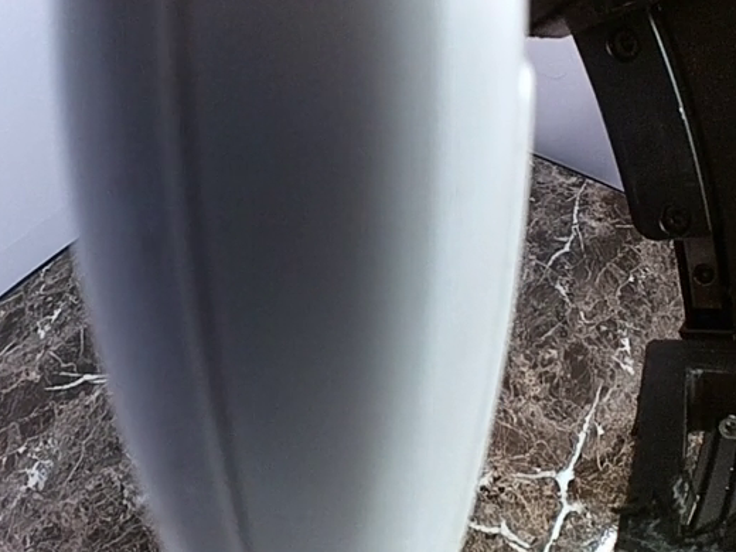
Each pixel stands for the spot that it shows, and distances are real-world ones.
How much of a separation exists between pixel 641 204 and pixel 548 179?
0.565 m

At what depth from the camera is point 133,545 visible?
30.6cm

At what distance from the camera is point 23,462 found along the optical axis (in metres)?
0.341

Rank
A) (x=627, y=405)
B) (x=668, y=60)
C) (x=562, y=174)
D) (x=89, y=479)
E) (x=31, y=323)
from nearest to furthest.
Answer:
1. (x=668, y=60)
2. (x=89, y=479)
3. (x=627, y=405)
4. (x=31, y=323)
5. (x=562, y=174)

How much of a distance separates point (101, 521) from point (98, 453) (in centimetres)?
35.0

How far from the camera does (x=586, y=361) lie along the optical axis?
0.427 metres

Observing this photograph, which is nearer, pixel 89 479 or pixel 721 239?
pixel 721 239

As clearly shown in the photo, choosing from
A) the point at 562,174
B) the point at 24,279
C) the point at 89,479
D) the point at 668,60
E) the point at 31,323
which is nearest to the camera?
the point at 668,60

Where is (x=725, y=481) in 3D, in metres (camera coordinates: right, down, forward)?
(0.321, 0.184, 0.327)

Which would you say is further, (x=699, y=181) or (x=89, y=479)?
(x=89, y=479)

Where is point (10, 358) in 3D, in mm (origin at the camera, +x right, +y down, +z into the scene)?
(-379, 93, 415)

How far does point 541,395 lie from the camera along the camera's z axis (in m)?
0.405

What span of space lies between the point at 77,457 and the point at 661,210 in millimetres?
445

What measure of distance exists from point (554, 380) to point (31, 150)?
0.618 meters

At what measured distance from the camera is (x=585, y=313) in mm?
466

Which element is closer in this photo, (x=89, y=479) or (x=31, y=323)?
(x=89, y=479)

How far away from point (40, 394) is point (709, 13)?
1.747ft

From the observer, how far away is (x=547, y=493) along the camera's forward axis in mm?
343

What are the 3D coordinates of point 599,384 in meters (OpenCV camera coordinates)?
(0.215, 0.101, 0.409)

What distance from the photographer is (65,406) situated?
1.264ft

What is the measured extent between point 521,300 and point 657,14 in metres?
0.418

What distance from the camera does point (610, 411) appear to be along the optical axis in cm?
39.0

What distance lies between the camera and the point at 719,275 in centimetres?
10.4
